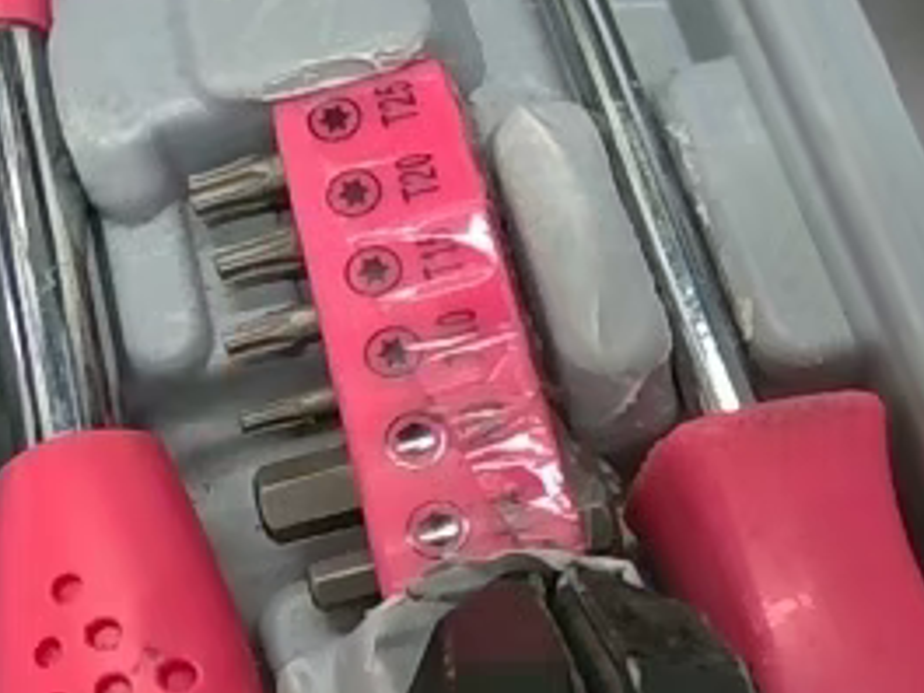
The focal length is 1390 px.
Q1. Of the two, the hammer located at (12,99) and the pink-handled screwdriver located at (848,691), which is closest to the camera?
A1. The pink-handled screwdriver.

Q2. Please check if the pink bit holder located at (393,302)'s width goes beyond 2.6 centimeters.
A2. Nope.

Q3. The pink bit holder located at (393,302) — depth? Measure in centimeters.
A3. About 10.1 centimeters.

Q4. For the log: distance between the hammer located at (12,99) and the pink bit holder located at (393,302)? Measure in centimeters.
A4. About 4.0 centimeters.

